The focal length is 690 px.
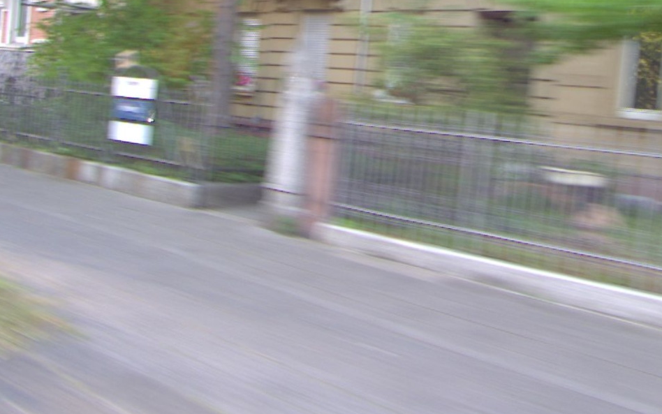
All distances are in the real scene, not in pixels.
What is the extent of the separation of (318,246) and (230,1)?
237 inches

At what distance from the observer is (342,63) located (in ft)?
48.3

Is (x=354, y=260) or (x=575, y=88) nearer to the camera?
(x=354, y=260)

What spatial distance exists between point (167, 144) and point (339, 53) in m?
5.68

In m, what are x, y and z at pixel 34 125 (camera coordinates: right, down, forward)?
(-4.83, -1.33, 12.27)

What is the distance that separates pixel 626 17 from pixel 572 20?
671 mm

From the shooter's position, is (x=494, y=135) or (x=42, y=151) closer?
(x=494, y=135)

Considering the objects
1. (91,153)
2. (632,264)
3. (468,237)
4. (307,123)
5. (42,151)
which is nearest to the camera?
(632,264)

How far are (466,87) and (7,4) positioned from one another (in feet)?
76.9

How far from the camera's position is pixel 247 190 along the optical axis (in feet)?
30.9

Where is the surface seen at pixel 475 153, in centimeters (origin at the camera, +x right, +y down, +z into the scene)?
(142, -50, 663)

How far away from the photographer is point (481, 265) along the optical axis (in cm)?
585

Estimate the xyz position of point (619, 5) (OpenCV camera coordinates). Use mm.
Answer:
(2277, -1534, 5123)

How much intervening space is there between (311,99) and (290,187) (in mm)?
929

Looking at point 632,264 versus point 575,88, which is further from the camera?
point 575,88

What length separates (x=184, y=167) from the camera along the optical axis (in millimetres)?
8918

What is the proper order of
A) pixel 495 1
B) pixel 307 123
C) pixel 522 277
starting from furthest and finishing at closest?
pixel 307 123
pixel 495 1
pixel 522 277

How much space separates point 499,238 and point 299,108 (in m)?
2.45

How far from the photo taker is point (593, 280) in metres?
5.38

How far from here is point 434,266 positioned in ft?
20.3

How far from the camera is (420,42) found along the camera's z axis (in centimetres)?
652

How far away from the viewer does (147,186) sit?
9234 millimetres

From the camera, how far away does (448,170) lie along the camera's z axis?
738 cm
